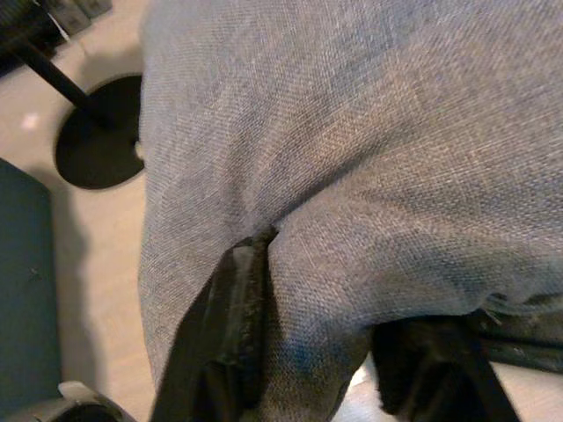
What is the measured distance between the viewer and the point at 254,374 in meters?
0.063

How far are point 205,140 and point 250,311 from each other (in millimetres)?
64

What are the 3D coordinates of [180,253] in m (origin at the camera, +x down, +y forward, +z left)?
(0.015, 0.118, 0.034)

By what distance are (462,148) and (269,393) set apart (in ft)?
0.192

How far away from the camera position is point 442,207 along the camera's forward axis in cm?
6.3

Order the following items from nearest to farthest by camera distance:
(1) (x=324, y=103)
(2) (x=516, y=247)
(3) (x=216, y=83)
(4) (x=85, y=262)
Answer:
(2) (x=516, y=247) < (1) (x=324, y=103) < (3) (x=216, y=83) < (4) (x=85, y=262)

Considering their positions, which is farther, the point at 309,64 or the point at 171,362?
the point at 309,64

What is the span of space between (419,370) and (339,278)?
0.069ft

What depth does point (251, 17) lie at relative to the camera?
0.105 m

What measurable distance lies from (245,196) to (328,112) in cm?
3.4

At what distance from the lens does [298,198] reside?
91 millimetres

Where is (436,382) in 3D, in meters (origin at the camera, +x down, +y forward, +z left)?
(0.030, 0.062, -0.027)

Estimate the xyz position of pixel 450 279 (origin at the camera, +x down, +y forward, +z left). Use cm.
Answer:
(1.2, 6.1, -2.9)

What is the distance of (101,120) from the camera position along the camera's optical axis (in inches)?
32.29

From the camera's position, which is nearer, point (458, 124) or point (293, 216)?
point (458, 124)

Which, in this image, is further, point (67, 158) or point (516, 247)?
point (67, 158)

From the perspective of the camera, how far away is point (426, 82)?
70 millimetres

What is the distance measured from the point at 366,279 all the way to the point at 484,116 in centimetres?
3.6

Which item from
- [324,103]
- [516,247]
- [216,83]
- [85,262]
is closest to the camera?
[516,247]

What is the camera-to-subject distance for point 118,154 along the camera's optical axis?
2.650 ft

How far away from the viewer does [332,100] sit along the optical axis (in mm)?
83

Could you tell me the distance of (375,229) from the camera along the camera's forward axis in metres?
0.066

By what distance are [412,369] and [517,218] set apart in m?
0.032
